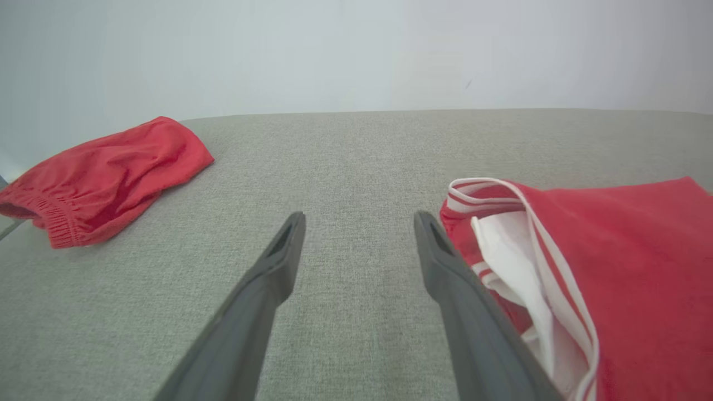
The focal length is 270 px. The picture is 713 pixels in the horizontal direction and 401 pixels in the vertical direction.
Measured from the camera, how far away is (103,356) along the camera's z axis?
15.2 cm

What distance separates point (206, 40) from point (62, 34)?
290 millimetres

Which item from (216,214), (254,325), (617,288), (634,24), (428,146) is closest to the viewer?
(254,325)

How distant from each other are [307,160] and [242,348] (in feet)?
0.796

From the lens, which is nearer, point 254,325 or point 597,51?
point 254,325

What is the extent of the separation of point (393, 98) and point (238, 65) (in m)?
0.326

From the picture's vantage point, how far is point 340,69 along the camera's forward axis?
54.5 centimetres

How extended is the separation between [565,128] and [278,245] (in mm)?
400

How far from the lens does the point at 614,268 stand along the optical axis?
14.5cm

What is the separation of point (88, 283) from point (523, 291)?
282 mm

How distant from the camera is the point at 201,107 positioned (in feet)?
1.917

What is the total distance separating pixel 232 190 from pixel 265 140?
10.3 cm

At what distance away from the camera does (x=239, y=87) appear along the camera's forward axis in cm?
56.2

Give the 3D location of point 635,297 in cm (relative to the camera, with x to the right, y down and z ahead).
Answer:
(14.9, 4.5, 13.7)

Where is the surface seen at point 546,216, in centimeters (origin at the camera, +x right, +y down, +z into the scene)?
(10.8, 0.2, 15.2)

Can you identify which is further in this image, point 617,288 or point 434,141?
point 434,141

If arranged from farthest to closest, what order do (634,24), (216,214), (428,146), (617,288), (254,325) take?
(634,24) → (428,146) → (216,214) → (617,288) → (254,325)

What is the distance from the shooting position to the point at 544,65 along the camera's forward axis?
0.541m

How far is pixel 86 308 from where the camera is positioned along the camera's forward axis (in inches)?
6.80

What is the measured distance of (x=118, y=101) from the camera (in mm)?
570

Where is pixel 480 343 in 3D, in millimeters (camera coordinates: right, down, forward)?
(29, 30, 61)

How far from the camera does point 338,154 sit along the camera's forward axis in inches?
11.52
